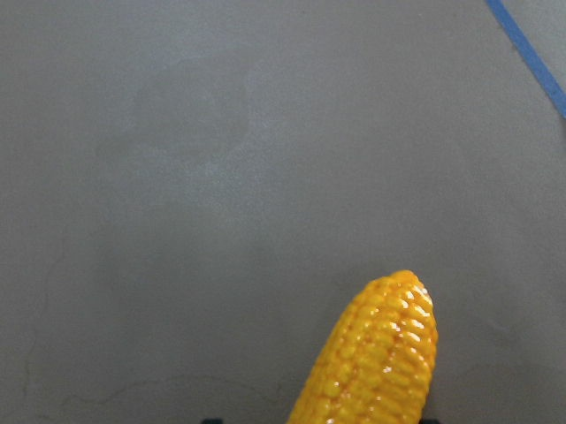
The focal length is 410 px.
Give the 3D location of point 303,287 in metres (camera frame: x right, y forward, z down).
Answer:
(0.009, 0.187, 0.035)

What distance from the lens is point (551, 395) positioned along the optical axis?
0.17 m

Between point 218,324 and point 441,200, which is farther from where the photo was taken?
point 441,200

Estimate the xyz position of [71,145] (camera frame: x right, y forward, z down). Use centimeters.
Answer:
(-11.0, 21.1, -3.4)

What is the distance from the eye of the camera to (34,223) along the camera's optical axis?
0.20 metres

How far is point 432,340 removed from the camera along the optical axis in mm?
159

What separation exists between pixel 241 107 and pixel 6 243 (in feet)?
0.44

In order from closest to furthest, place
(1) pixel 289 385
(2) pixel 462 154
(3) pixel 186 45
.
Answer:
(1) pixel 289 385 < (2) pixel 462 154 < (3) pixel 186 45

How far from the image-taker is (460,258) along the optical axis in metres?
0.20

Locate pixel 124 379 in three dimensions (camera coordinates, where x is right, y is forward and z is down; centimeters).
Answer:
(-6.6, 17.0, 7.1)

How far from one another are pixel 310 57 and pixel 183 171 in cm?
10.3

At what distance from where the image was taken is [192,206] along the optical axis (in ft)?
0.66

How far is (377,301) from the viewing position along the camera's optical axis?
16.0 centimetres

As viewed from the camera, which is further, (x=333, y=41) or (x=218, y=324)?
(x=333, y=41)

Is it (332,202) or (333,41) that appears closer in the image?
(332,202)

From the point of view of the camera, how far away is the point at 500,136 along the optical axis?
0.23 metres

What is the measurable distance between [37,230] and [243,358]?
11.5 cm

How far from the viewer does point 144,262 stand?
0.19 meters

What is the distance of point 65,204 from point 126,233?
0.113ft

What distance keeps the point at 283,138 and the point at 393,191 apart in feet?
0.21

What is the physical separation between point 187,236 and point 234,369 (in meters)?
0.07

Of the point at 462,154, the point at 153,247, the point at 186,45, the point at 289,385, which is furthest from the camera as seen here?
the point at 186,45

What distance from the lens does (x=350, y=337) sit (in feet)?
0.50
